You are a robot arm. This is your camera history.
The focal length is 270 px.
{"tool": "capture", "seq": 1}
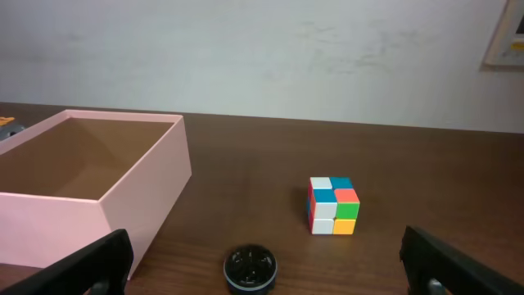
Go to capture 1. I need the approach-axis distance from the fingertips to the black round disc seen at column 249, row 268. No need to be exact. Something like 11 cm.
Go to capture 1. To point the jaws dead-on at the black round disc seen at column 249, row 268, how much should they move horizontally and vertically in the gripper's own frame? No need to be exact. Jog 1 cm to the left and 14 cm down.
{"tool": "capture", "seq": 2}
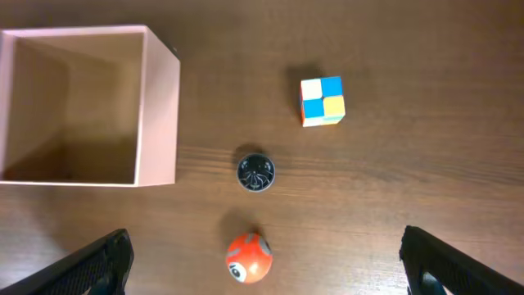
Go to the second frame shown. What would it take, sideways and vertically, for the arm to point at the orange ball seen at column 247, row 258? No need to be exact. Needs 2 cm to the left and 18 cm down to point at the orange ball seen at column 247, row 258.
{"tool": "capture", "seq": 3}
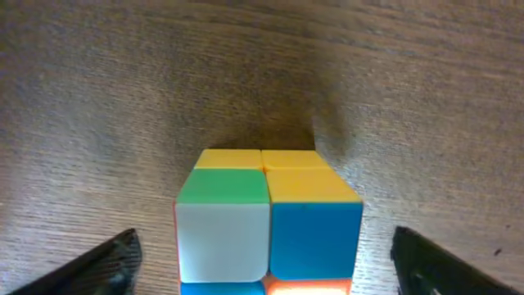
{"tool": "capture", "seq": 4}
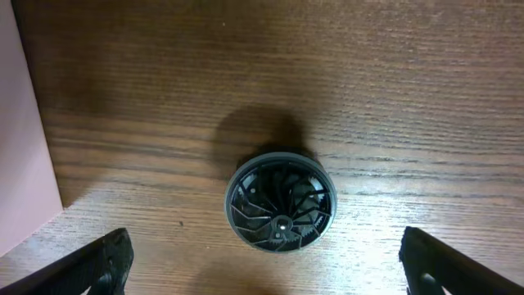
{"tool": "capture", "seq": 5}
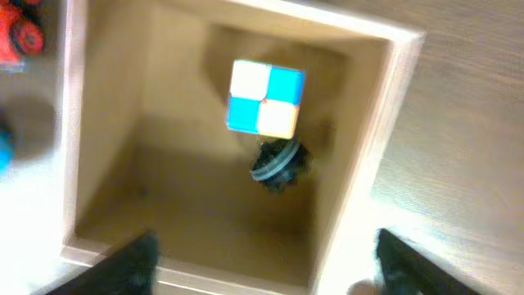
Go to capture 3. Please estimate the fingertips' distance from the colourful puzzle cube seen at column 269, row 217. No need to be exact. 3 cm away.
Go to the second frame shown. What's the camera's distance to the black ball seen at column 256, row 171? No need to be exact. Maybe 36 cm.
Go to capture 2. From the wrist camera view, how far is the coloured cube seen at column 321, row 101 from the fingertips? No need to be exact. 27 cm, roughly.
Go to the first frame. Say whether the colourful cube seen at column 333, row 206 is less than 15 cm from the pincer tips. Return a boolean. False
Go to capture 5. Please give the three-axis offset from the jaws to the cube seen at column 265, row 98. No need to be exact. 0 cm to the right, 2 cm up and 13 cm forward, gripper frame.
